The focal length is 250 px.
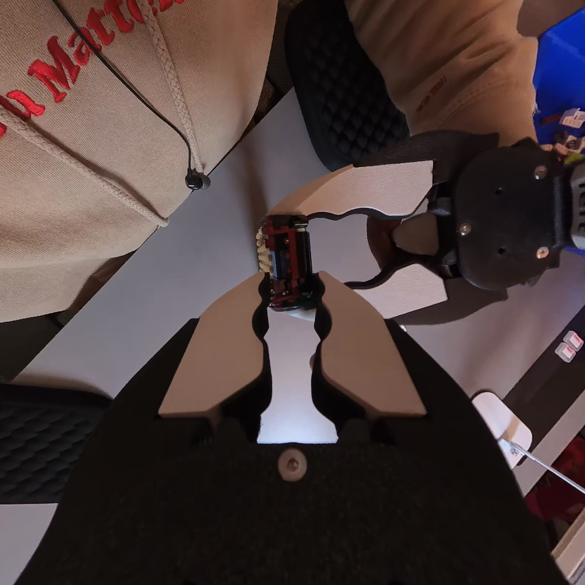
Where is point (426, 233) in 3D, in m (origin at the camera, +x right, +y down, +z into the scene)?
(0.084, -0.037, 0.153)

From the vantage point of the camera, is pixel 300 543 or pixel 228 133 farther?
pixel 228 133

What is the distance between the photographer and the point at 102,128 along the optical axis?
14.7cm

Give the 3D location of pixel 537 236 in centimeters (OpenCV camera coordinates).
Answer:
(12.7, -2.9, 12.7)

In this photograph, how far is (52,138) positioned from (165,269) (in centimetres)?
16.0

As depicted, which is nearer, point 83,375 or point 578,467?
point 83,375

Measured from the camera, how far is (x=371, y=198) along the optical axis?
132 mm

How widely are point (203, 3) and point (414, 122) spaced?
0.177m

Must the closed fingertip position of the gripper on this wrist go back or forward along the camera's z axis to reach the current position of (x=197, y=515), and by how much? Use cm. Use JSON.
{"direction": "back", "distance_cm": 10.1}

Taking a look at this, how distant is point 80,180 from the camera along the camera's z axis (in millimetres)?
156

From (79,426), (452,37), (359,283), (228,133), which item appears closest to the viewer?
(359,283)

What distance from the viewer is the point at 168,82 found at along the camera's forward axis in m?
0.157

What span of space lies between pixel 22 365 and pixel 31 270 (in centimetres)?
22.4

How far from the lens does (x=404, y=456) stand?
51 mm

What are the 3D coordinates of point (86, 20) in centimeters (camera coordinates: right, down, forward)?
(-9.6, -12.7, 11.4)

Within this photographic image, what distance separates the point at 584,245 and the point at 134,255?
1.144 feet

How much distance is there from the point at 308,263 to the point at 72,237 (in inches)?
7.15

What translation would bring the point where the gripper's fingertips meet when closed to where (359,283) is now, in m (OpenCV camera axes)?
(0.041, 0.003, 0.005)

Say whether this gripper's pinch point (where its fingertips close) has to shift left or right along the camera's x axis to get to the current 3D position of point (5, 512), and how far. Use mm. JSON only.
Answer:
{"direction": "left", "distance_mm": 326}

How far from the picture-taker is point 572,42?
282mm

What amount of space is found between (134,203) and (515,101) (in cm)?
28.8

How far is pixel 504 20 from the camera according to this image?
167 mm

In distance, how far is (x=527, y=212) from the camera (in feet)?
0.412

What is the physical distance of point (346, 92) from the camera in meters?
0.274

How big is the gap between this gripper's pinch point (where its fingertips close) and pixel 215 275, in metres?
0.175

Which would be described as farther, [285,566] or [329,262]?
[329,262]

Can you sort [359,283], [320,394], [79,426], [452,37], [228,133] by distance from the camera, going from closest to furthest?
[320,394] < [359,283] < [452,37] < [228,133] < [79,426]
